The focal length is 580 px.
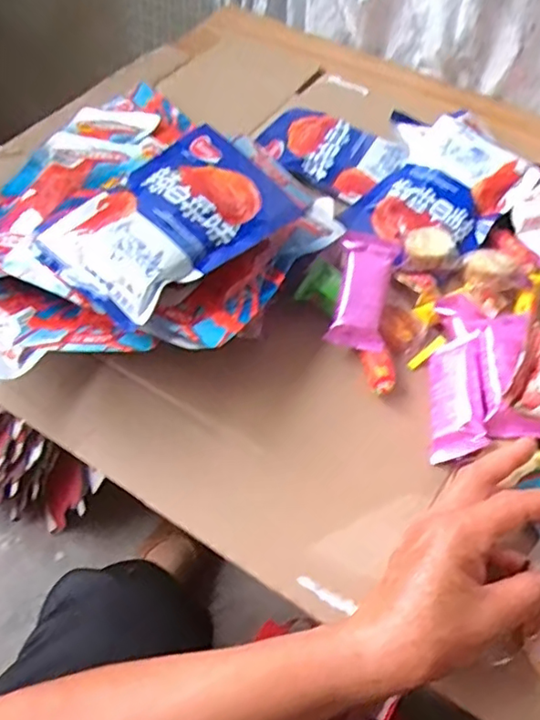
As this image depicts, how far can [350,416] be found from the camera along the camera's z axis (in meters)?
0.456

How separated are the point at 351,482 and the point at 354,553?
0.064 meters

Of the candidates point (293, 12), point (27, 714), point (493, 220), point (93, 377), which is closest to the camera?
point (27, 714)

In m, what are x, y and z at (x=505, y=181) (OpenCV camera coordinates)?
(0.215, -0.163, 0.525)

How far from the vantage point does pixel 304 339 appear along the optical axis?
465 millimetres

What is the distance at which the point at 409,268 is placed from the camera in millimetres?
501

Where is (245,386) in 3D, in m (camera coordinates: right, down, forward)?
(-0.019, 0.022, 0.464)

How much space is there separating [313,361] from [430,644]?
9.08 inches

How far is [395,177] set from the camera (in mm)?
558

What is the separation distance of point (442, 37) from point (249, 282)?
1.444 ft

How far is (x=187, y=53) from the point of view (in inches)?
28.25

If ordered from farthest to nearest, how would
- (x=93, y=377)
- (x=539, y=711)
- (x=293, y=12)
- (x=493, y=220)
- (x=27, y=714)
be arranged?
(x=293, y=12) → (x=493, y=220) → (x=93, y=377) → (x=539, y=711) → (x=27, y=714)

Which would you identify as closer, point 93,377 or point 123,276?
point 123,276

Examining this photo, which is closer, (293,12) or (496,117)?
(496,117)

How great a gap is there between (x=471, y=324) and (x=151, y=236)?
9.89 inches

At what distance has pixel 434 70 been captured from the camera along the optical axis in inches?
27.73

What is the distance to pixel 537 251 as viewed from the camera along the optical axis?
48.1 cm

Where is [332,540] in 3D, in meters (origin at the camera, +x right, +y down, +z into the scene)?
(0.043, 0.124, 0.393)

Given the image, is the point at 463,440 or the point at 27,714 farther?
the point at 463,440

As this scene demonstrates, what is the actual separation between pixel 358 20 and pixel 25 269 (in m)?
0.534

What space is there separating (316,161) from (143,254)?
0.824 feet

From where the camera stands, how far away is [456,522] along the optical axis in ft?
1.029

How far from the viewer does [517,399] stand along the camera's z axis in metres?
0.382
